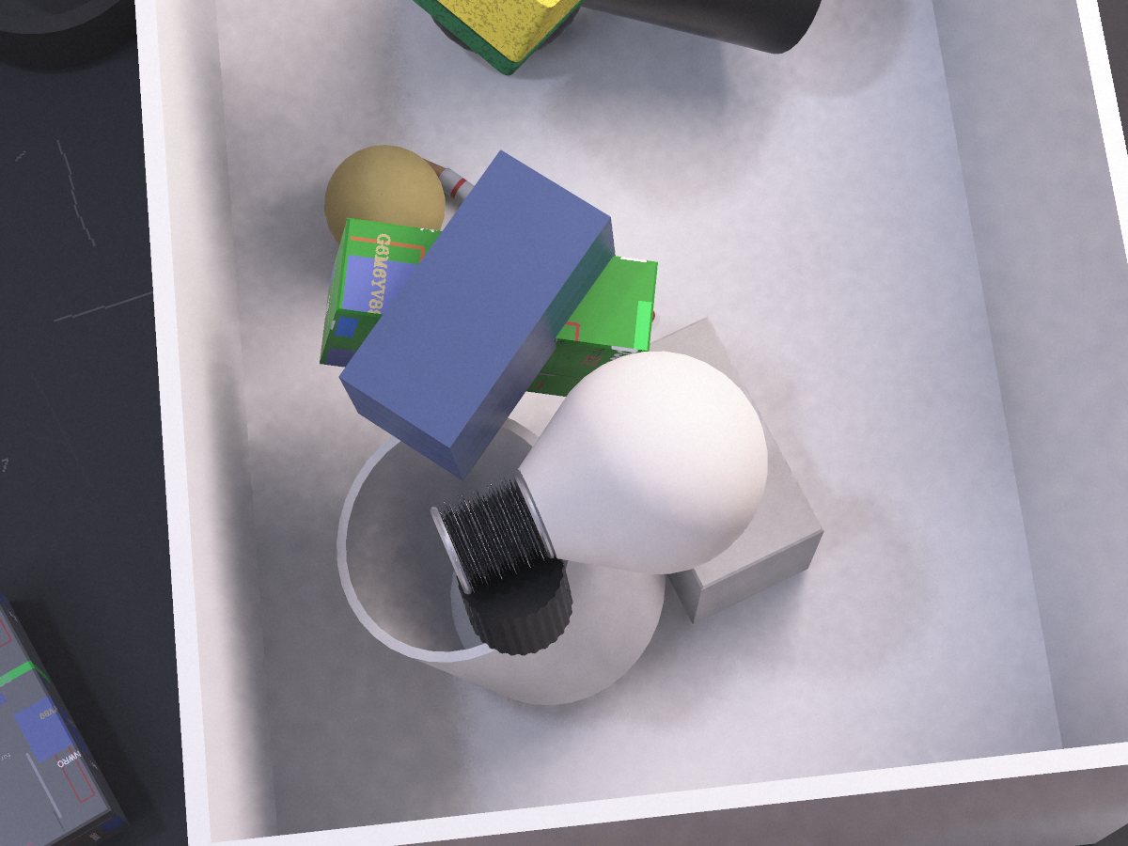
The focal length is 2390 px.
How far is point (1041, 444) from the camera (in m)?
0.74
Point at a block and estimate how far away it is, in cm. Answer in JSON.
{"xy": [479, 315], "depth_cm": 63.4}
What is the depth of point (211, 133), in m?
0.77
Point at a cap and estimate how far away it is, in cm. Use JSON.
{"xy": [521, 605], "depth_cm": 63.5}
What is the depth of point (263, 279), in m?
0.80
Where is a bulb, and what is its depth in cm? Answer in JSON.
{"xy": [624, 476], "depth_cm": 60.6}
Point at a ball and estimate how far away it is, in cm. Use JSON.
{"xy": [384, 190], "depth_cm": 76.9}
